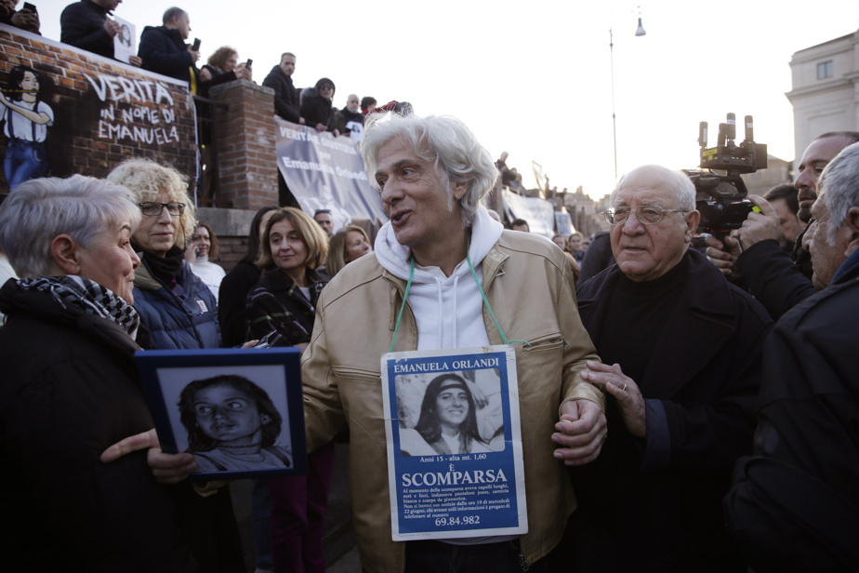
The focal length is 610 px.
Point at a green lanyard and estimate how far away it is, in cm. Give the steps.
Pixel: (479, 288)
Edges: (404, 292), (529, 342)
Apparent size = √((529 − 404)² + (342 − 292)²) = 135 px
Actual size ≈ 28.7 cm
Depth = focal length × actual size ÷ apparent size = 610 × 28.7 ÷ 135 = 129.7 cm
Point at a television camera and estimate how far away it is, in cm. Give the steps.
Pixel: (725, 177)
Edges: (716, 236), (735, 116)
Apparent size = √((735 − 716)² + (236 − 116)²) = 121 px
Actual size ≈ 36.6 cm
Depth = focal length × actual size ÷ apparent size = 610 × 36.6 ÷ 121 = 184.5 cm
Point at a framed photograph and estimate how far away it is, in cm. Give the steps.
Pixel: (228, 409)
Edges: (138, 370), (306, 443)
Apparent size = √((306 − 138)² + (443 − 370)²) = 183 px
Actual size ≈ 30.6 cm
Depth = focal length × actual size ÷ apparent size = 610 × 30.6 ÷ 183 = 102.0 cm
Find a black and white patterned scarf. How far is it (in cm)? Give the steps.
Pixel: (86, 299)
Edges: (19, 279), (139, 320)
Apparent size = √((139 − 19)² + (320 − 279)²) = 127 px
Actual size ≈ 23.7 cm
Depth = focal length × actual size ÷ apparent size = 610 × 23.7 ÷ 127 = 113.8 cm
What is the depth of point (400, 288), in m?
1.301
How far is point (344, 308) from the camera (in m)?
1.314
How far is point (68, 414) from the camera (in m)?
1.002
